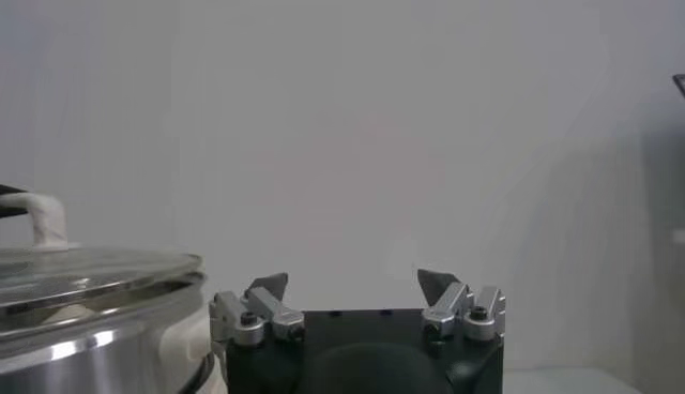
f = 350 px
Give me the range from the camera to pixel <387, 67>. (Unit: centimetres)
Around 54.8 centimetres.
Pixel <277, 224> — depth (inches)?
I'd say 22.3 inches.
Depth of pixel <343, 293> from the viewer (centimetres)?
55.3 centimetres.
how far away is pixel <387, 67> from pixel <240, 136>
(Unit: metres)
0.257 metres or so.
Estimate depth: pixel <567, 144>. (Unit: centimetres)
Maybe 53.7 centimetres.
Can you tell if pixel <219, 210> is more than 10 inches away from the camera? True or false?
True
